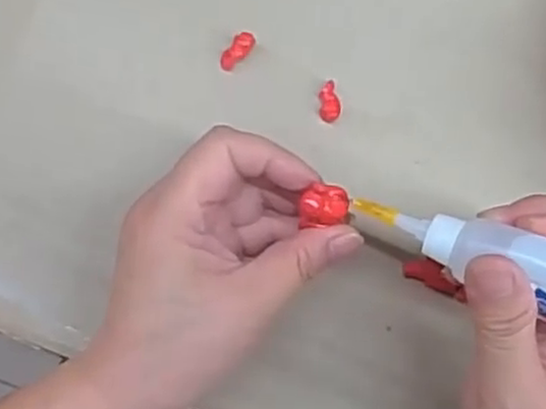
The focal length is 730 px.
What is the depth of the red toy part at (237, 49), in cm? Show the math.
Opposite edges: (251, 32), (222, 70)
Actual size ≈ 2.1 cm
Size in pixels = √((251 - 222)² + (70 - 32)²) = 48 px
Depth = focal length · actual size / size in pixels = 730 · 2.1 / 48 = 31.9 cm
